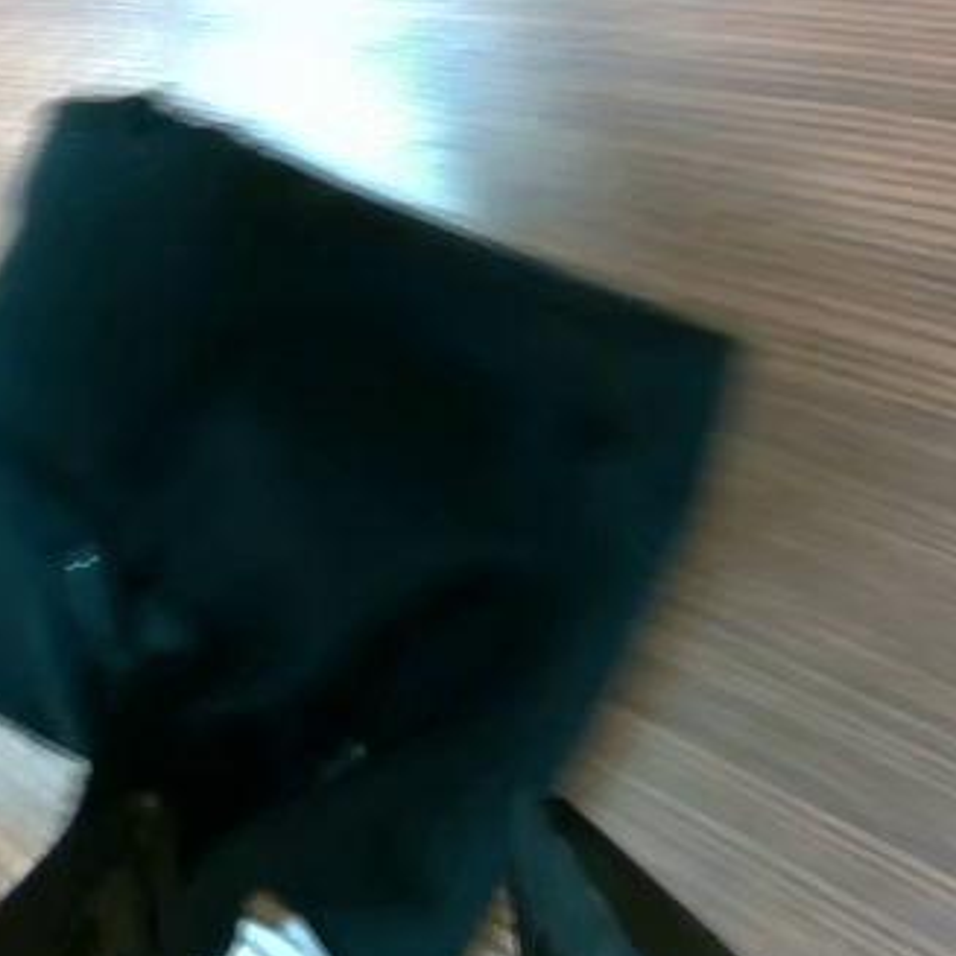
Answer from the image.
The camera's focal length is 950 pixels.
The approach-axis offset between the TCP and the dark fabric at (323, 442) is 13 centimetres.
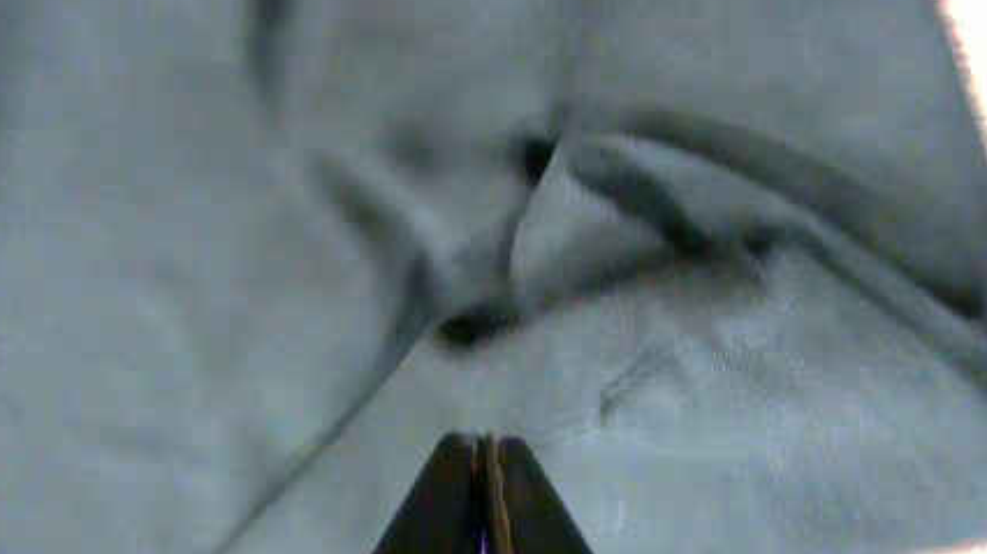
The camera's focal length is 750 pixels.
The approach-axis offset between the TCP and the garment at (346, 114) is 9 centimetres.
